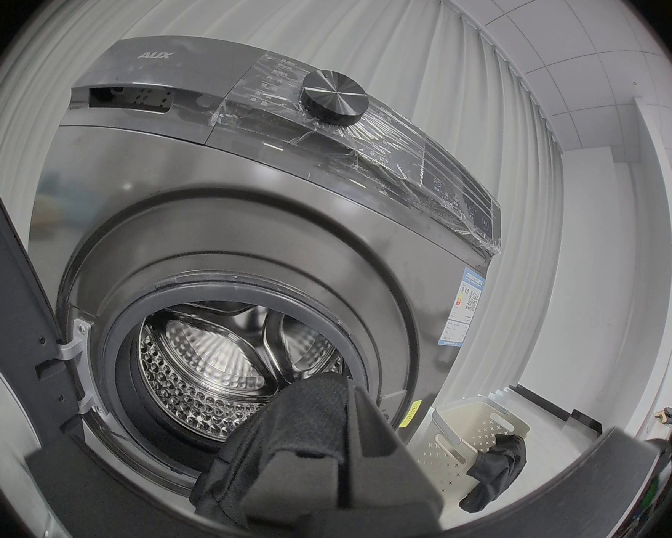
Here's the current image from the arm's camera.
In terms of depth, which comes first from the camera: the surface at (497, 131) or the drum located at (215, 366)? Pretty sure it's the drum located at (215, 366).
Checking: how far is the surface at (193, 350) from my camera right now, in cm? It's 40.6 cm away.
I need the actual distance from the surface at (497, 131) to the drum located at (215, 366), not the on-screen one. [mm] 1710 mm or so.
